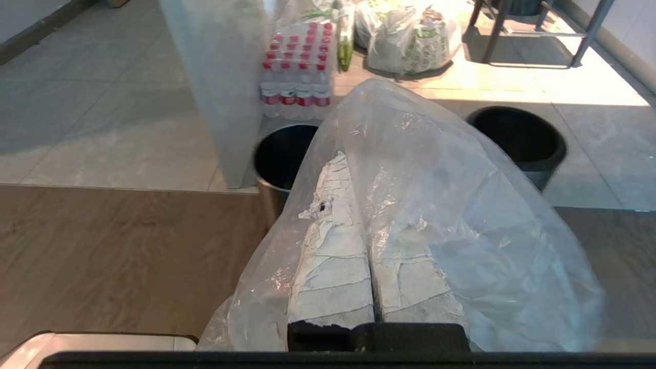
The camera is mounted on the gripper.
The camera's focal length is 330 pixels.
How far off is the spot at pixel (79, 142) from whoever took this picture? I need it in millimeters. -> Maybe 1168 millimeters.
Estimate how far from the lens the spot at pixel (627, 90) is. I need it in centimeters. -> Roughly 139.3 centimeters.
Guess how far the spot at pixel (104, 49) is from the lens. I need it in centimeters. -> It's about 164.8 centimeters away.
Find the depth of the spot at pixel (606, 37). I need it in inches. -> That's 63.8 inches.
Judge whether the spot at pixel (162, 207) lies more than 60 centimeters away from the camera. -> yes
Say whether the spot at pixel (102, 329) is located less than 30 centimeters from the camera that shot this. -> no
